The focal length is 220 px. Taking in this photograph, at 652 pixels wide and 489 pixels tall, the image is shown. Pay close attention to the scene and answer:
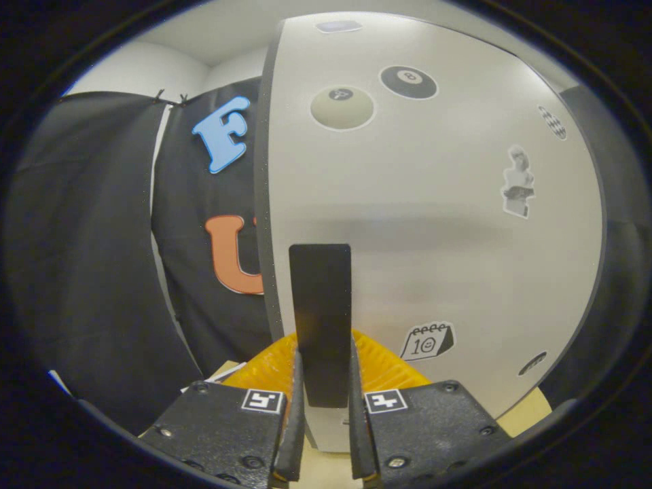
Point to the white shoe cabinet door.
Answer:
(426, 224)

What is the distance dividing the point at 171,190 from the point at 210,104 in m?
0.544

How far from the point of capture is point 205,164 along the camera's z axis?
80.7 centimetres

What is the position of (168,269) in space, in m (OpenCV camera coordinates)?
(-0.731, 0.123, 0.838)

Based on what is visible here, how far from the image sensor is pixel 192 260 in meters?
0.827

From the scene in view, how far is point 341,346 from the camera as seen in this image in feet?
0.367

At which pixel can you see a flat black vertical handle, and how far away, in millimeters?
(320, 305), 112 millimeters

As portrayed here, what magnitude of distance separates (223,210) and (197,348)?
0.768 m

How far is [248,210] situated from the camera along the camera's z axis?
800mm

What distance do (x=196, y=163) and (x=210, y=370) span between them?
1152 millimetres

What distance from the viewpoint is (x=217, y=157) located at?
0.803 metres

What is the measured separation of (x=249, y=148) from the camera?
0.797 meters

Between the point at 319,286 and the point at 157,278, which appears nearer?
the point at 319,286

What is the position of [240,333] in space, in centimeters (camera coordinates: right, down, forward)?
(-36.0, 42.5, 81.2)

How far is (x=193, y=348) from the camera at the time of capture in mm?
844

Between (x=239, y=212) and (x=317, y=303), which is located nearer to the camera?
(x=317, y=303)

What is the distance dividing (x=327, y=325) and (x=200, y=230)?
88.5 cm

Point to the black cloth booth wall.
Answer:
(106, 238)

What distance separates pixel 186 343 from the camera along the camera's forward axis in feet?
2.780
